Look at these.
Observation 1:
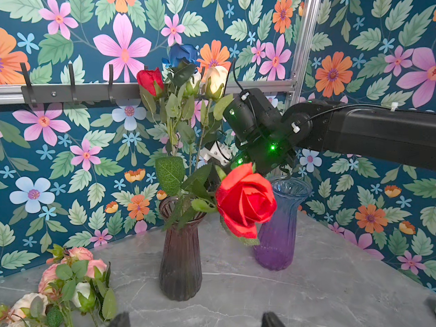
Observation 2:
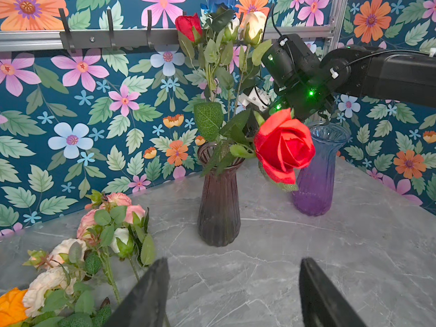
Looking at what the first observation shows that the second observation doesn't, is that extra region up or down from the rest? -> up
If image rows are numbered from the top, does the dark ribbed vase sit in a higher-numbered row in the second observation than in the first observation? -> no
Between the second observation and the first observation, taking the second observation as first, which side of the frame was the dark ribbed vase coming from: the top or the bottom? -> the top
